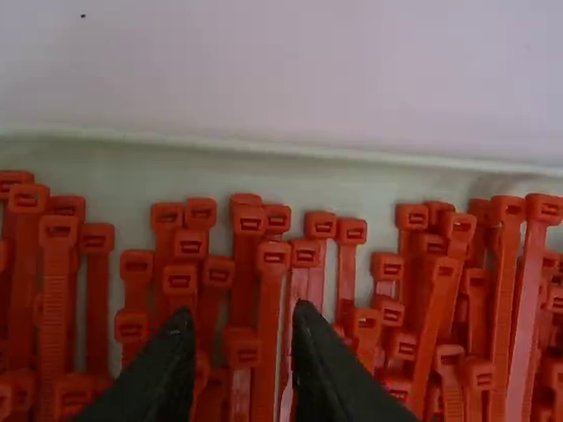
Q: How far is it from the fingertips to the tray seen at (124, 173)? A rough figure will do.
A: Distance from the claw tips to the tray is estimated at 2 in.
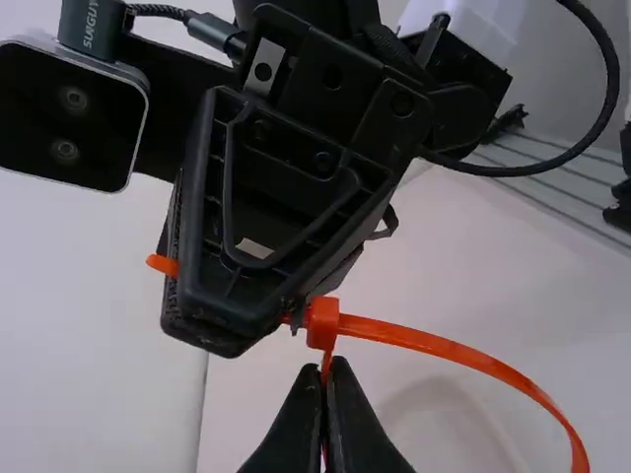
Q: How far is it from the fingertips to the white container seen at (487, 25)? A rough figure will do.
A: Distance from the claw tips to the white container is estimated at 9 in.
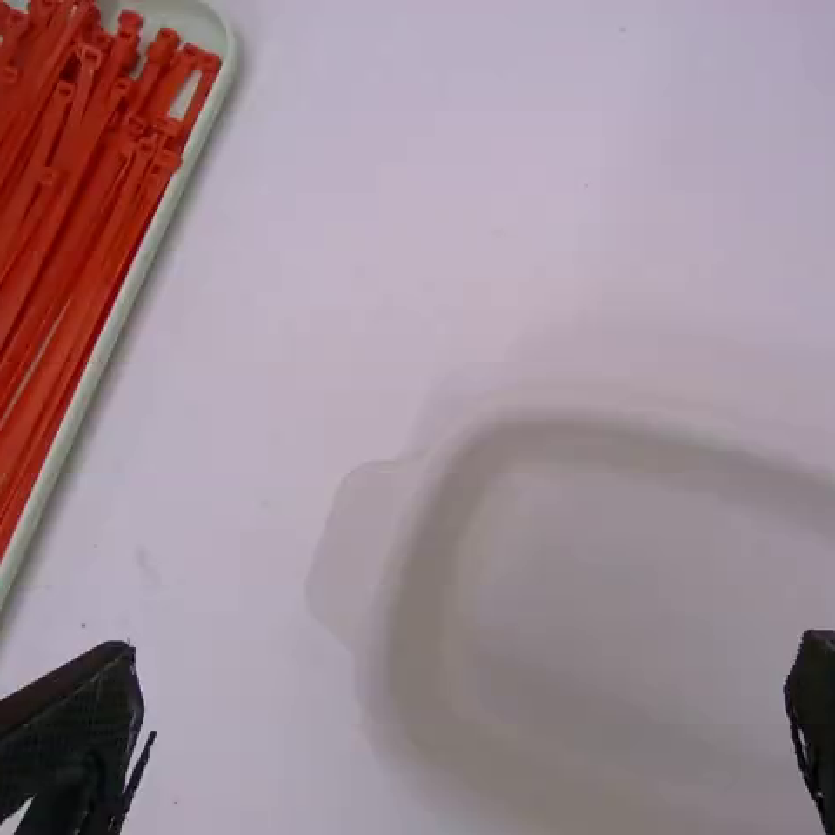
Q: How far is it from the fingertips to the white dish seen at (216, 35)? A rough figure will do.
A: Distance from the claw tips to the white dish seen at (216, 35) is estimated at 13 in.
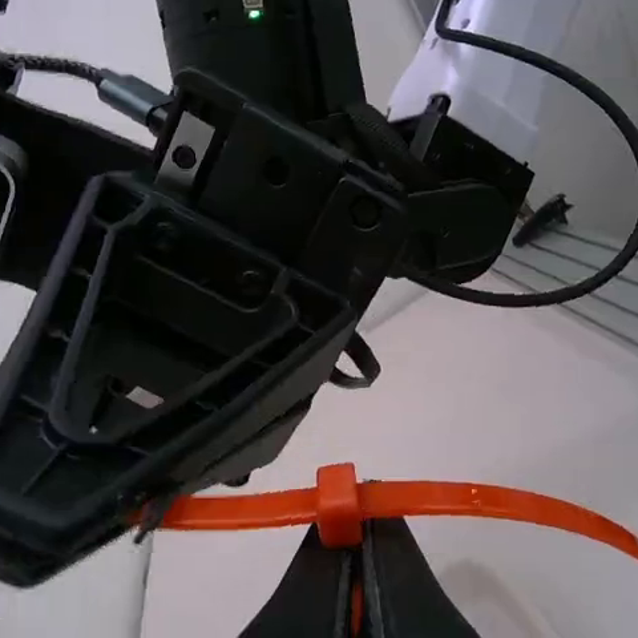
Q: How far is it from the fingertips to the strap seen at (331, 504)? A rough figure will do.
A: Distance from the claw tips to the strap seen at (331, 504) is estimated at 1 in.
